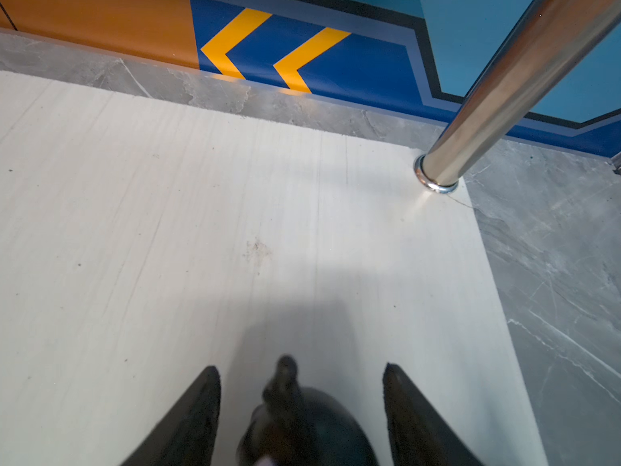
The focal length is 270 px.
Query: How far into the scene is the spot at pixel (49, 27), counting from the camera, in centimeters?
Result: 28.3
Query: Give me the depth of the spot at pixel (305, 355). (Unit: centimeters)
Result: 11.7
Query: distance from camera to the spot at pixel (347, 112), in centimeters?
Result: 29.9
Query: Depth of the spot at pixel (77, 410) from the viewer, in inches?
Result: 3.7
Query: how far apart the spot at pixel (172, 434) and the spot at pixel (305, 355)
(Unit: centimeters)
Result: 6.0
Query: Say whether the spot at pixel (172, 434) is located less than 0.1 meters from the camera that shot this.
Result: yes
